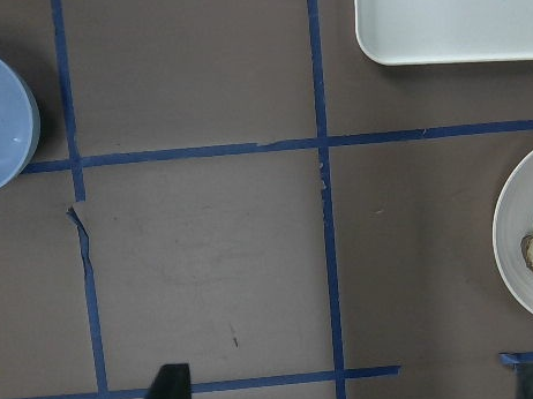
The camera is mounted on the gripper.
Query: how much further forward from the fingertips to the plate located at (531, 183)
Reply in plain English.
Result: The along-axis distance from the fingertips to the plate located at (531, 183) works out to 0.370 m.
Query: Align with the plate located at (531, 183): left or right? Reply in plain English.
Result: Measured against the claw, the plate located at (531, 183) lies right.
